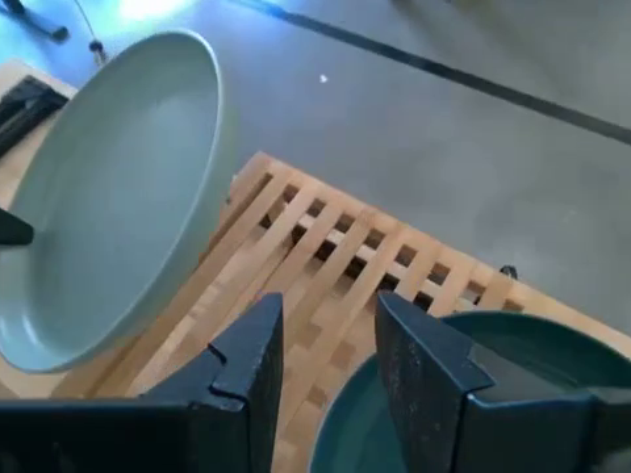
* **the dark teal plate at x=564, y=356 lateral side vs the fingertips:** Right
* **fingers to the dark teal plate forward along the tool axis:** 3.8 inches
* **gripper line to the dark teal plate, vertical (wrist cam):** 3.3 inches down
